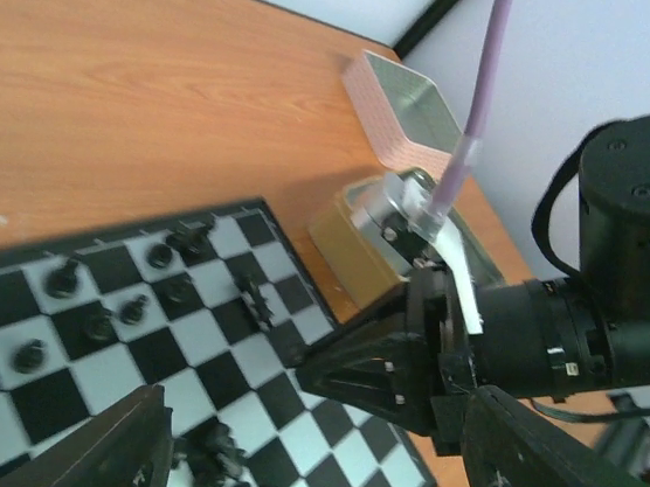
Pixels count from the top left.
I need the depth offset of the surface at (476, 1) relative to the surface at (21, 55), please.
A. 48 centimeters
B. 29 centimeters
A
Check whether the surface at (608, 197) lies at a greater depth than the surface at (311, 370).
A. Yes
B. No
B
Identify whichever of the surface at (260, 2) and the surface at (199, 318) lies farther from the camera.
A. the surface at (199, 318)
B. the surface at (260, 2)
B
